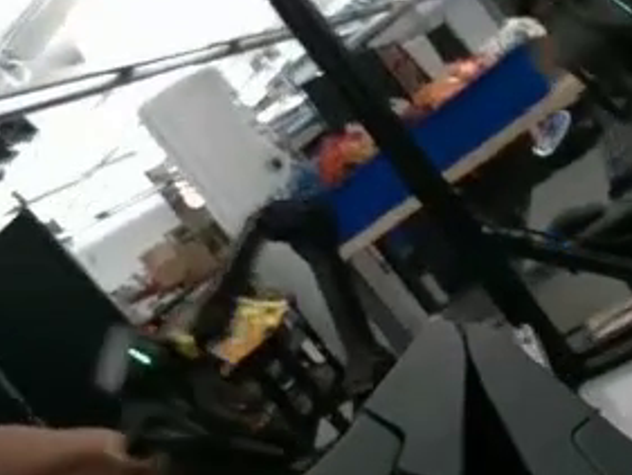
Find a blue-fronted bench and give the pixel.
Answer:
(439,149)

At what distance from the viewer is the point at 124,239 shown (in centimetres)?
395.8

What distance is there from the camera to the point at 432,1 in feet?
15.552

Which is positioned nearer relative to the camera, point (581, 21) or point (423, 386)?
point (423, 386)

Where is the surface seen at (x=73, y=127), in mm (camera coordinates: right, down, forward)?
(-1366, -627, 4247)

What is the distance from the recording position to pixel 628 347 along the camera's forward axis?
2.482ft

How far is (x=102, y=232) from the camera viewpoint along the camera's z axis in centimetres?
393.3

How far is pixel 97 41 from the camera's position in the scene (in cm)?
432.3

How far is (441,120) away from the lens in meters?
2.239

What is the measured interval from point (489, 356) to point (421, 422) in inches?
0.82

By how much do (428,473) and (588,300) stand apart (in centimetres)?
91.4

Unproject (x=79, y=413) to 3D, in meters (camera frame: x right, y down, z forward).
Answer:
(-0.689, 0.518, 2.210)

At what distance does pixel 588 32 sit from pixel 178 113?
2411mm

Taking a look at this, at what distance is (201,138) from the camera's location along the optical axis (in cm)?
276.6

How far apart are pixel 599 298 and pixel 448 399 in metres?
0.892

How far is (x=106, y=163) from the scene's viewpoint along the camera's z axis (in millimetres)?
4255
